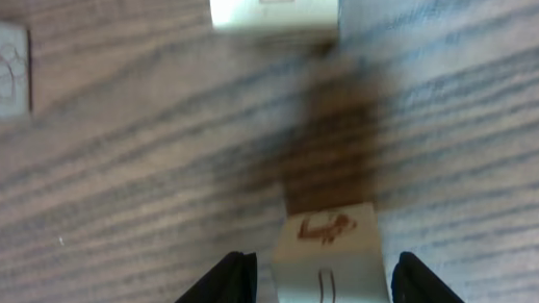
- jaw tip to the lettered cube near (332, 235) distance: 12mm
